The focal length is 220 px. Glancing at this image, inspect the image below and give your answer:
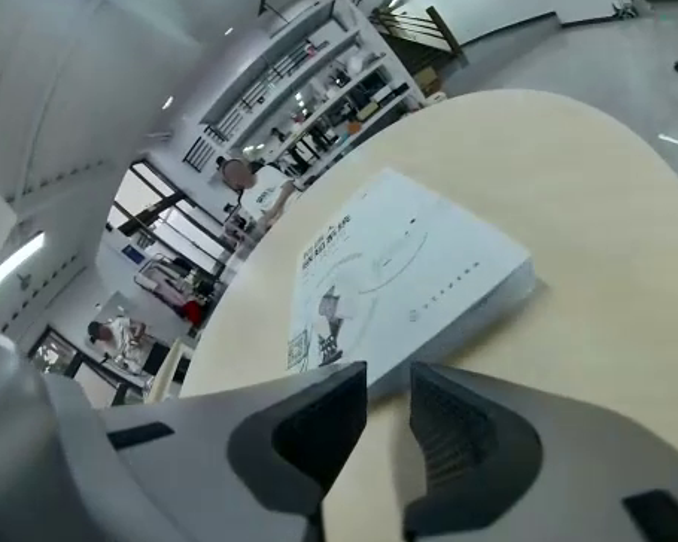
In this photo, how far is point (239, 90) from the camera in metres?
1.956

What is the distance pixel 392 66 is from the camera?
180.5cm

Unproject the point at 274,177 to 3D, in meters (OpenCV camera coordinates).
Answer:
(-0.576, -0.792, 1.871)

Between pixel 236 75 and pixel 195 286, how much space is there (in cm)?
400.3

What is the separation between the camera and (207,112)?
184.0 centimetres

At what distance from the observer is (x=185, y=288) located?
13.737ft

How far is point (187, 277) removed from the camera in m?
4.492

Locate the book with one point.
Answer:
(401, 270)

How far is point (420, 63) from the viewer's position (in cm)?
348.9

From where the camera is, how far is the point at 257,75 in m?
1.947

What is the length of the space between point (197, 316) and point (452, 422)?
4801 millimetres

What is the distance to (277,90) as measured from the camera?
1.773 m

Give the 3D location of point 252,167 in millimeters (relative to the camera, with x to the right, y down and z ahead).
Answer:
(-799, -902, 1891)
